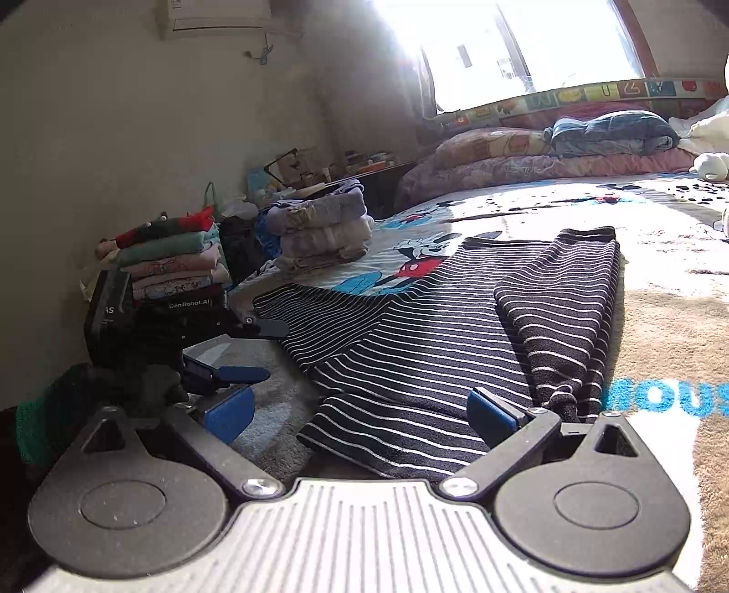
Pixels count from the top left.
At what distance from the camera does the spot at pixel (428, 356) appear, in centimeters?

approximately 26.4 cm

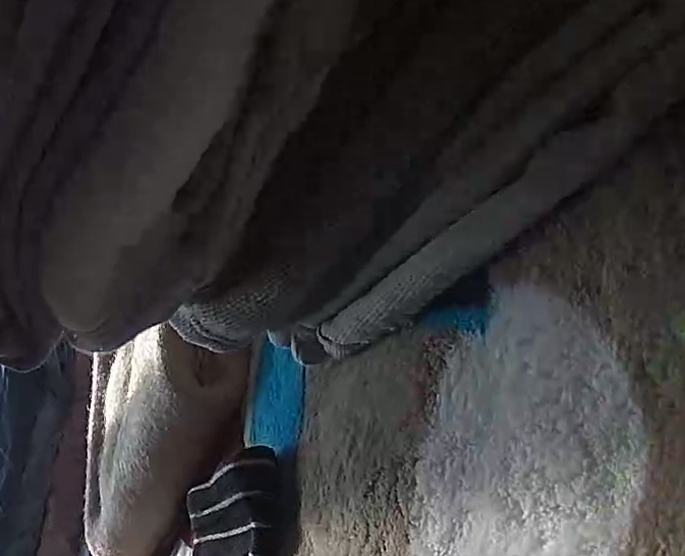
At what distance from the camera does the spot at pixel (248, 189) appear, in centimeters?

approximately 17.7 cm

